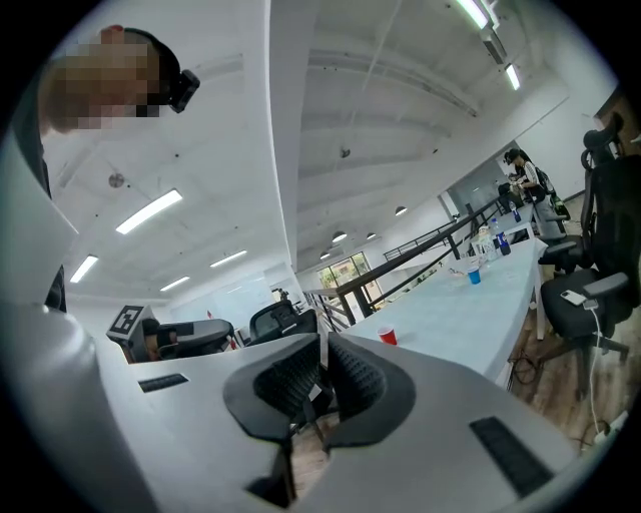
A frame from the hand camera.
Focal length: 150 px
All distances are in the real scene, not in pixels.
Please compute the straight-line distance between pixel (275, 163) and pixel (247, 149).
1.81 m
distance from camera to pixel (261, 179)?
3.10 m
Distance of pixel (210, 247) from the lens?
4.48 m
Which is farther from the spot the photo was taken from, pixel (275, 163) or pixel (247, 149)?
Pixel (247, 149)
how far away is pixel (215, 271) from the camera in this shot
5.49 m
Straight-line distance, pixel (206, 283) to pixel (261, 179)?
5.01 m
